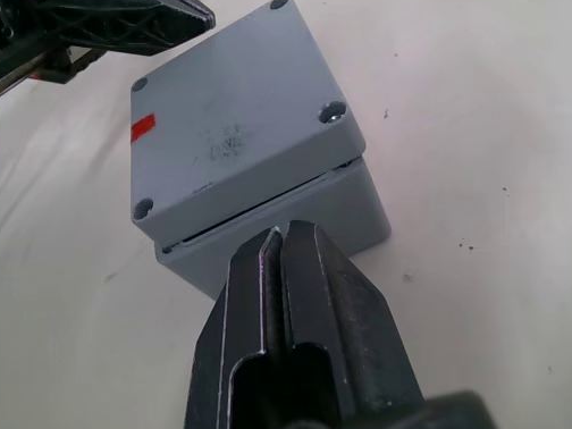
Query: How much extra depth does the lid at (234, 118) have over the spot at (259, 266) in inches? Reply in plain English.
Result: Estimated 1.4 inches.
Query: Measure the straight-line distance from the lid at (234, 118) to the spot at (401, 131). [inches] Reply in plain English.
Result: ~3.1 inches
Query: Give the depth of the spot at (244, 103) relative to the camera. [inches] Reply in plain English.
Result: Estimated at 4.9 inches.
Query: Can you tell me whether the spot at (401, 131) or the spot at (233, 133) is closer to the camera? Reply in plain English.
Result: The spot at (233, 133) is the nearer one.
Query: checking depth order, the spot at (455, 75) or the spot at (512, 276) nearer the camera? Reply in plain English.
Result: That would be the spot at (512, 276).
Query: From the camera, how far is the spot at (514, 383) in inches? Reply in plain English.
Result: The spot at (514, 383) sits about 4.6 inches away.
